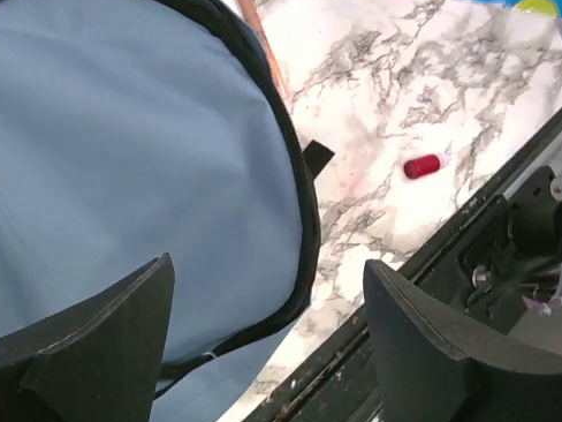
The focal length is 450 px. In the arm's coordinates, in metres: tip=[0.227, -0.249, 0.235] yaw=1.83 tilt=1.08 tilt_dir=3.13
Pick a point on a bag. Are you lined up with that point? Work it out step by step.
Bag: pixel (104, 126)
Spot straight below the gripper: (147, 273)
Error right in the picture ≈ -0.043 m
Error up in the picture ≈ 0.085 m
Picture right, in the arm's axes = (cos(yaw), sin(yaw)) = (cos(1.83), sin(1.83)) = (-0.256, 0.967)
Picture up, in the arm's axes = (-sin(yaw), cos(yaw)) = (-0.967, -0.256)
Move = error right · picture right + error up · picture up = -0.043 · (-0.256, 0.967) + 0.085 · (-0.967, -0.256) = (-0.071, -0.063) m
Target = tip + move = (0.227, -0.249) + (-0.071, -0.063) = (0.156, -0.312) m
Distance to move = √((-0.071)² + (-0.063)²) = 0.095 m
Lined up (within 0.02 m)? 0.095 ≥ 0.02, so no
